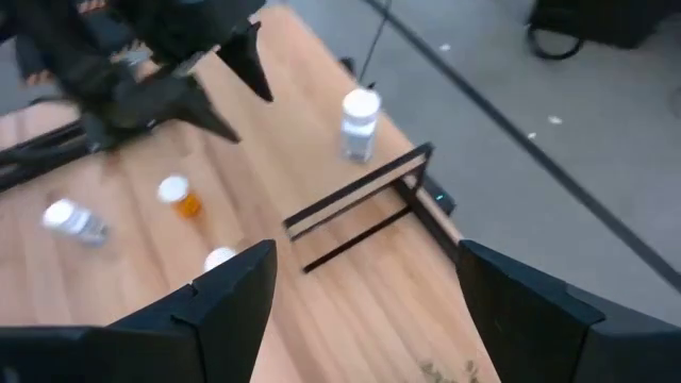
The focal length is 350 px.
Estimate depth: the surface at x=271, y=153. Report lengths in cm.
45.9 centimetres
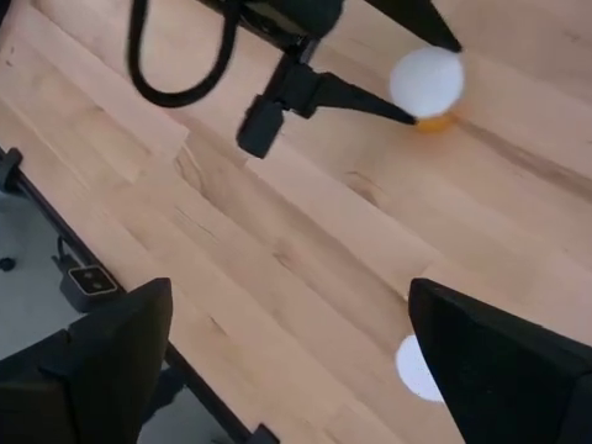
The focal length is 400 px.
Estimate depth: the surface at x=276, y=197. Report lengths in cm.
37.8 centimetres
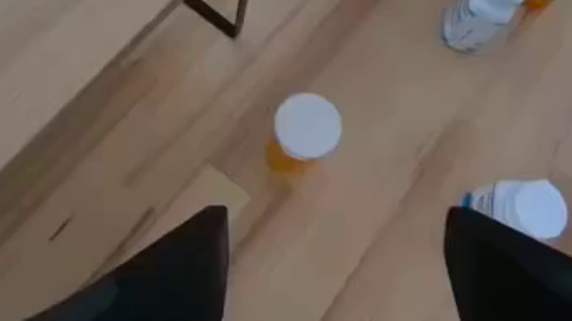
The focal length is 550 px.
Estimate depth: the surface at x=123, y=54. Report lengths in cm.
27.2 centimetres
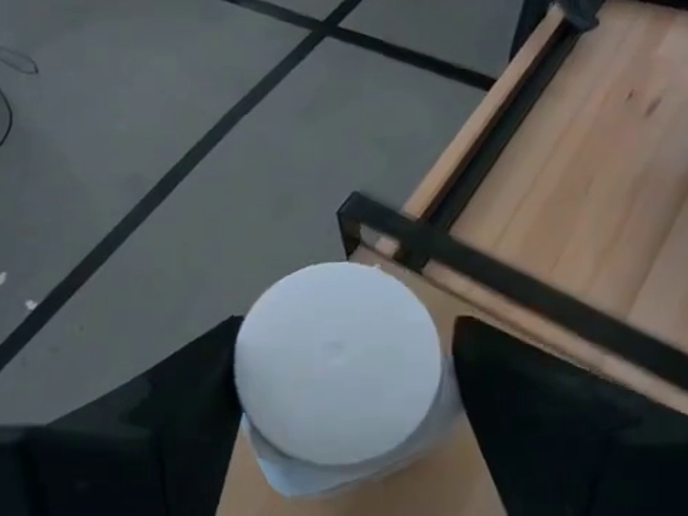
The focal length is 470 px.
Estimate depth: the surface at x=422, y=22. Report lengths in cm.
159.8 centimetres
